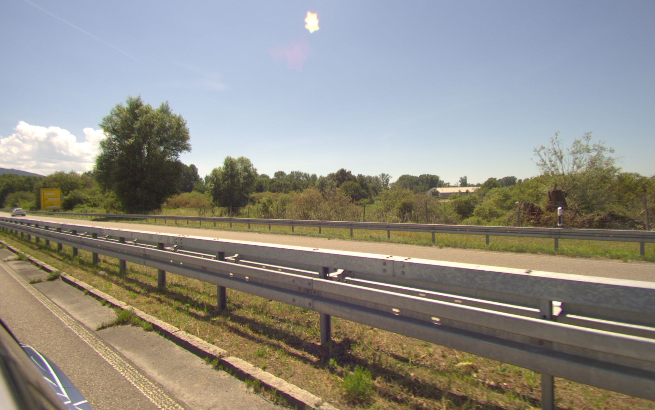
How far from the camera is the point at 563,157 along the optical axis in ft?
65.0

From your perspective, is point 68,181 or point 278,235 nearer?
point 278,235

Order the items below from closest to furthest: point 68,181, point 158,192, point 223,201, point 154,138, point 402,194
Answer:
point 402,194 < point 158,192 < point 154,138 < point 223,201 < point 68,181

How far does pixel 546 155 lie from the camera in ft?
65.6

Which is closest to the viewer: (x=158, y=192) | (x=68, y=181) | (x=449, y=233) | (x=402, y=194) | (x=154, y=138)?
(x=449, y=233)

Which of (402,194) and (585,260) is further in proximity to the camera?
(402,194)

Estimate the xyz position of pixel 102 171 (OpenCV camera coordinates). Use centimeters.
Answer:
(-2756, -392, 4266)

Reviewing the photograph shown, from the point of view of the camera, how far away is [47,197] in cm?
6966

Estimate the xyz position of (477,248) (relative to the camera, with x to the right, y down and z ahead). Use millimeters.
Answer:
(5261, 1492, 11576)

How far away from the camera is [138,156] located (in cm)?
4264

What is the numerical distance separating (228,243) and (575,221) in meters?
18.0

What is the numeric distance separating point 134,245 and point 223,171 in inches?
2189

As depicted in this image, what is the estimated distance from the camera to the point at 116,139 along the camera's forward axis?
43552mm

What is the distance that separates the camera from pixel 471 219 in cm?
2515

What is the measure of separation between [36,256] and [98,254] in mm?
1892

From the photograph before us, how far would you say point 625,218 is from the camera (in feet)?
57.6

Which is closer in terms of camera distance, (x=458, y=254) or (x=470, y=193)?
(x=458, y=254)

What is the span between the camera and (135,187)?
41826mm

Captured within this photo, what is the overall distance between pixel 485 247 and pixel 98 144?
1918 inches

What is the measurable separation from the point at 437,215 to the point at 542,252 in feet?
63.1

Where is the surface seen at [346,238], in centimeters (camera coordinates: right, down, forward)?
(108, 153, 1559)

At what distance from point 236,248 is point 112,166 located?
3742 cm

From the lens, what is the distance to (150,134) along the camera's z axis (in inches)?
1651
